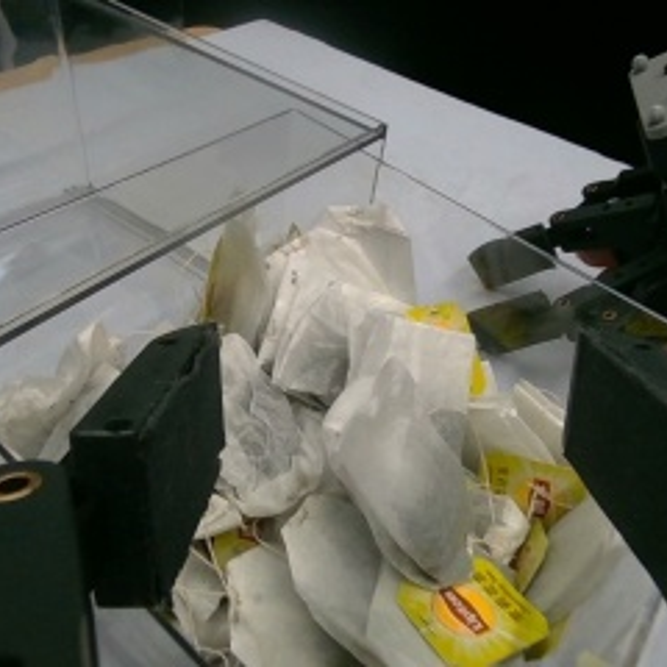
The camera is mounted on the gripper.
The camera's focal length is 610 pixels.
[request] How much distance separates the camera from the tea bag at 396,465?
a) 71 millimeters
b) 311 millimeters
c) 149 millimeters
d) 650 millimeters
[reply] c) 149 millimeters
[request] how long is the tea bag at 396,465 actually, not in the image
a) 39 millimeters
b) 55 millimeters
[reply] b) 55 millimeters
